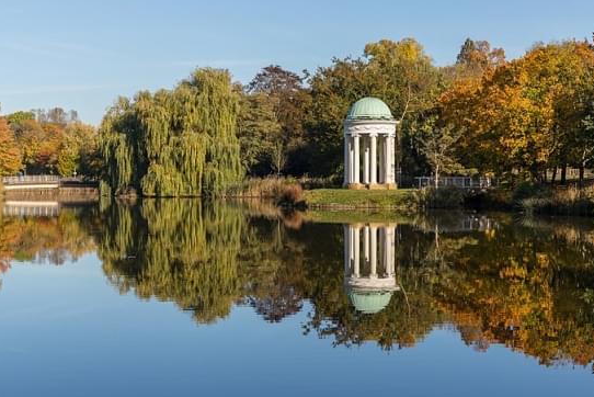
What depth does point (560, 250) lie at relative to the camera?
66.2 feet

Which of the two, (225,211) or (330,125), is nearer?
(225,211)

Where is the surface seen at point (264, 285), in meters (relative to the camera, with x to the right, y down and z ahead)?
(-0.67, 1.80, 15.19)

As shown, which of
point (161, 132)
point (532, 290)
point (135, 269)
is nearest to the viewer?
point (532, 290)

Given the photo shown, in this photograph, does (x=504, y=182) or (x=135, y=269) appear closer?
(x=135, y=269)

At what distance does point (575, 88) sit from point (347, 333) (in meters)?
29.7

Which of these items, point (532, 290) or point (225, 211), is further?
point (225, 211)

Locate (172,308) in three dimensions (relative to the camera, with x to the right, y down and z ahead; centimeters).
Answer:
(-219, 194, 1291)

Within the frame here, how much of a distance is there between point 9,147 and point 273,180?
26908 millimetres

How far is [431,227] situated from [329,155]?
1001 inches

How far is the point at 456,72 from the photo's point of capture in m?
70.4

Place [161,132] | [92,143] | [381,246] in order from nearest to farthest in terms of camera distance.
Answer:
[381,246] → [161,132] → [92,143]

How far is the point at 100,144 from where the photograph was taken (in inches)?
2177

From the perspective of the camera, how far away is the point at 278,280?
51.9ft

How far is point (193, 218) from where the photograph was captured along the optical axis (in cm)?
3342

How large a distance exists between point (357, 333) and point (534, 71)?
33.4 meters

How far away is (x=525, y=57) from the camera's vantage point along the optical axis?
4278cm

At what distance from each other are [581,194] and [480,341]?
24.6 metres

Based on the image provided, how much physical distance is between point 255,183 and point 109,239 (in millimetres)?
29620

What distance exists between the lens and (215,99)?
53.9 metres

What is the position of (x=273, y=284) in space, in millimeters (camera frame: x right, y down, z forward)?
(-492, 1793, 15304)

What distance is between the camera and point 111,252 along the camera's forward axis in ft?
69.1

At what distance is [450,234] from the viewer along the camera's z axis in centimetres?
2577
